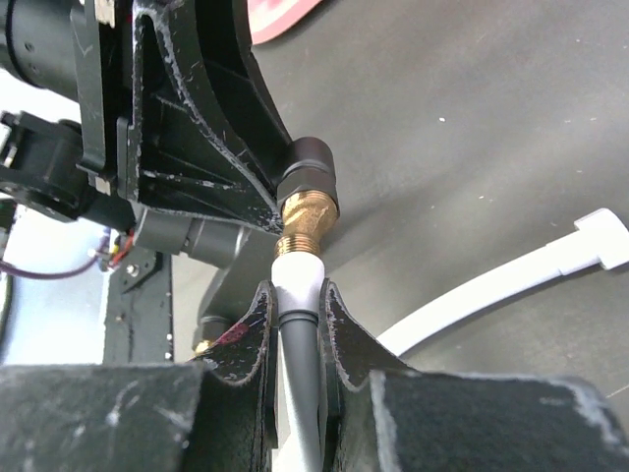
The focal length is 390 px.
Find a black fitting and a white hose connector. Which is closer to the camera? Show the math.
Black fitting: at (311, 171), depth ≈ 18.2 cm
White hose connector: at (600, 241), depth ≈ 15.3 cm
Comparison: 15.3 < 18.2
Closer: white hose connector
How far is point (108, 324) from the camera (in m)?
0.420
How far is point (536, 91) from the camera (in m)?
0.212
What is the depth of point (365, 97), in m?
0.297
